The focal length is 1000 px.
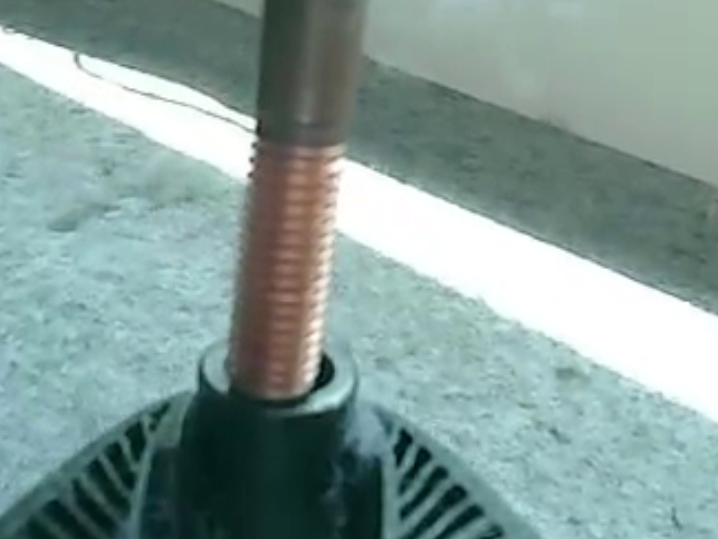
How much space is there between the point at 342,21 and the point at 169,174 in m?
0.328

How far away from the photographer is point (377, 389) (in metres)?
0.322

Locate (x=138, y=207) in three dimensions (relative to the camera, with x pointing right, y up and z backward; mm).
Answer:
(-86, 24, -388)

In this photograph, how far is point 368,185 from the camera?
428 millimetres

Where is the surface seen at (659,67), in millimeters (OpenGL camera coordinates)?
(138, 93, -464)

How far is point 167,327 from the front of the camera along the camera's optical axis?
0.331 meters

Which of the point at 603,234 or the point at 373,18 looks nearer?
the point at 603,234

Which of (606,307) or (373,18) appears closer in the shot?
(606,307)

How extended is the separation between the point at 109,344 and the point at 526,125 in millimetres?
257

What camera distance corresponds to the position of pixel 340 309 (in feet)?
1.159

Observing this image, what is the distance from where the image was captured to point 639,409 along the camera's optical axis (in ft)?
1.088

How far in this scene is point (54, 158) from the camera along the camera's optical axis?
41.1 centimetres

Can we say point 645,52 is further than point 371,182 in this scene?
Yes

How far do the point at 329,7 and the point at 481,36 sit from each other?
426mm

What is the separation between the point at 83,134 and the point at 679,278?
0.256 m

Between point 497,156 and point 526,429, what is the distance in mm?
182

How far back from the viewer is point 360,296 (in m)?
0.361

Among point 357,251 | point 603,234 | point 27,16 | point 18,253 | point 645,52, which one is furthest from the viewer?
point 27,16

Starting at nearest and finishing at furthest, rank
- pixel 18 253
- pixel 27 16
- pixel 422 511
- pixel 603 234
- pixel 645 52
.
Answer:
pixel 422 511 < pixel 18 253 < pixel 603 234 < pixel 645 52 < pixel 27 16

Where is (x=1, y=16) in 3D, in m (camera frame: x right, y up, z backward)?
(-0.190, 0.134, -0.522)

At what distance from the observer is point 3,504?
0.866 feet

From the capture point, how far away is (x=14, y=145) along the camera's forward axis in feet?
1.363

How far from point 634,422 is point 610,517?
0.045 m
